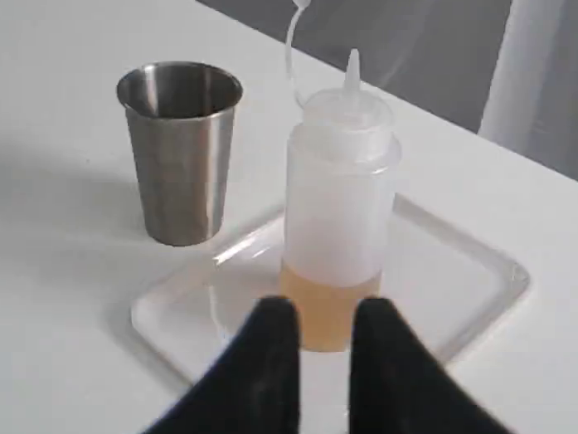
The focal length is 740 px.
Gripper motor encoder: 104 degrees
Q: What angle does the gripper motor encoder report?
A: 104 degrees
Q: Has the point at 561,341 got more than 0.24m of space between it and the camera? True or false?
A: true
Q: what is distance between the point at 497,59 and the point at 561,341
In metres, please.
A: 0.965m
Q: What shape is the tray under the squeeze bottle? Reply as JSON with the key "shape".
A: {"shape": "rectangular"}
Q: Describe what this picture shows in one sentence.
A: A squeeze bottle partly filled with amber liquid stands on a pale tray beside a metal cup on a white surface, with dark gripper fingers in the foreground.
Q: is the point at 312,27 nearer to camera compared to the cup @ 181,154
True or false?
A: false
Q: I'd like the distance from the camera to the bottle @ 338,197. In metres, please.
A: 0.439m
